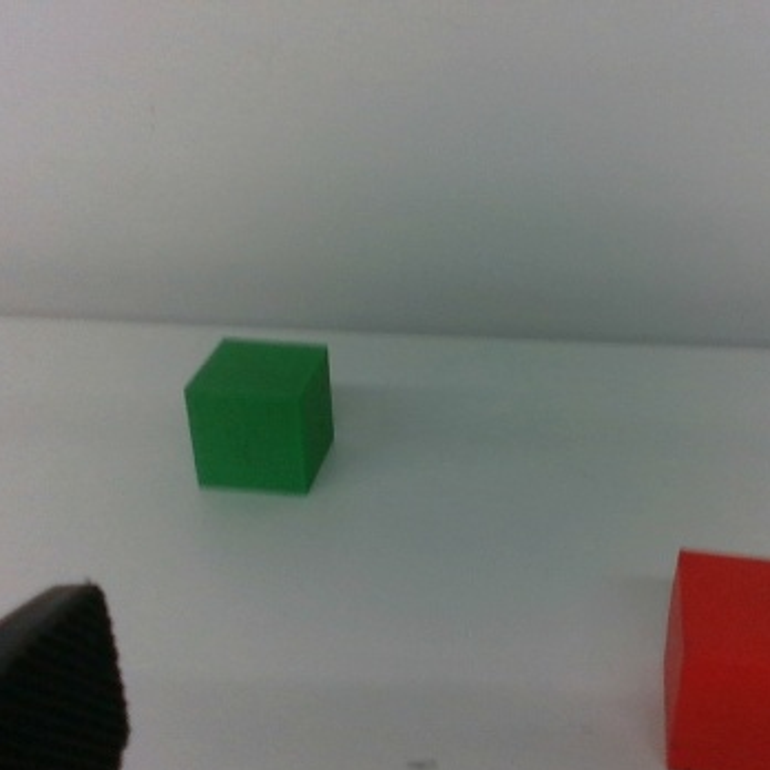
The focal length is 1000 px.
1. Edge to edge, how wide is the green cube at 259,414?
6.4 cm.
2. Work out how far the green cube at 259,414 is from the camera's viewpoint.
42.5 cm.
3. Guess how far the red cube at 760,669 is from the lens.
28.8 cm.
